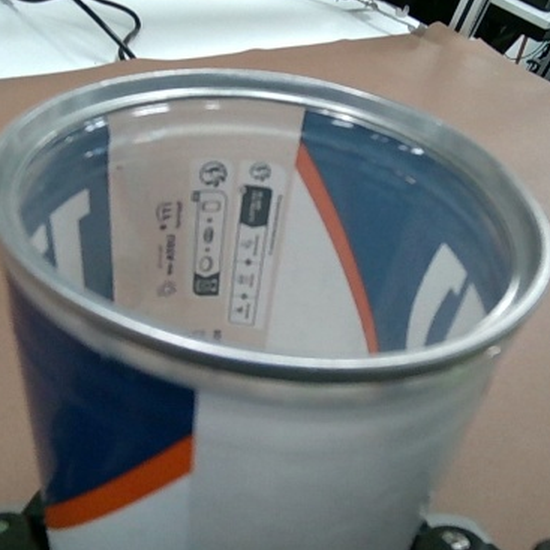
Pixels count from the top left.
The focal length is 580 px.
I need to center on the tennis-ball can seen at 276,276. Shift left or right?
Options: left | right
right
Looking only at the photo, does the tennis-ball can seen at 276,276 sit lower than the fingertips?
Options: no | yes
no
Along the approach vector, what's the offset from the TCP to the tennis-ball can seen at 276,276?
8 millimeters
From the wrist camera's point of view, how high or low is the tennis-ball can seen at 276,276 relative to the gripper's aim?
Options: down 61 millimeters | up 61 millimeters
up 61 millimeters
